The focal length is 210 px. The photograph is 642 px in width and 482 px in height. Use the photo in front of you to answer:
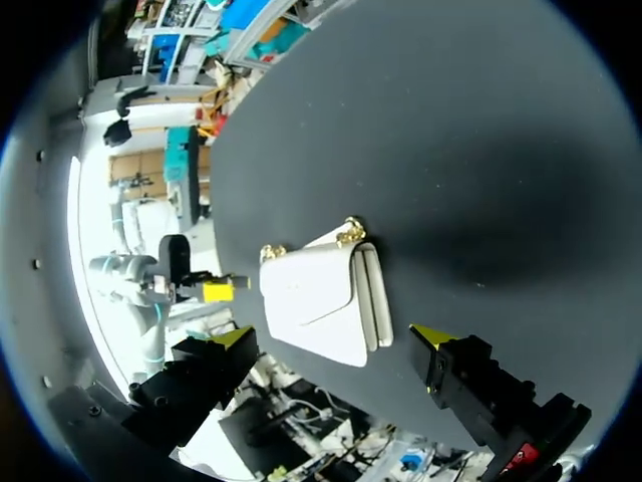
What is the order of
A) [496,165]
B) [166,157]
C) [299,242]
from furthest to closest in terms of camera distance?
[166,157]
[299,242]
[496,165]

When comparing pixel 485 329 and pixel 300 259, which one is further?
pixel 300 259

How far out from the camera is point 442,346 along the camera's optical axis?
0.071 metres

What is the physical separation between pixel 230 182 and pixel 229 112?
264.5cm

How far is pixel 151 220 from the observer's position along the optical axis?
1992mm

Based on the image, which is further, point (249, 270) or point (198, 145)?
point (198, 145)

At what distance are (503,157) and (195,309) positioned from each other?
215.3 cm

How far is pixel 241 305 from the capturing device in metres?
0.622

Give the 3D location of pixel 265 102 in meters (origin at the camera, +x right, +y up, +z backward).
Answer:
(-0.138, 0.301, -0.345)

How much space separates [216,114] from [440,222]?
11.760ft

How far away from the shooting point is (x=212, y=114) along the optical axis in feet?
7.951

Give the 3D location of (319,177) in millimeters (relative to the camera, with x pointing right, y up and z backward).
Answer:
(-18, 99, -277)

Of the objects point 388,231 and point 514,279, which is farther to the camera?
point 388,231

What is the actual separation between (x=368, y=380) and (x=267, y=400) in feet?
9.681

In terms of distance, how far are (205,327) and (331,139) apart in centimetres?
234.6

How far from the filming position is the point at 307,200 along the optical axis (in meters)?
0.303

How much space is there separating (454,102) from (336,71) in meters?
0.173

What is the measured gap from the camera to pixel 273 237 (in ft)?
1.273

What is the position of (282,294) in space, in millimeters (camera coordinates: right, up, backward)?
(-70, -62, -286)

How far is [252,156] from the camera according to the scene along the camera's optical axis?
1.332ft

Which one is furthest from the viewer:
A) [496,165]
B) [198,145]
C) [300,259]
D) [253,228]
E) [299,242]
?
[198,145]

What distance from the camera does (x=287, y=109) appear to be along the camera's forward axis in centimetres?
30.1

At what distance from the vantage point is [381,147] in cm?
20.5
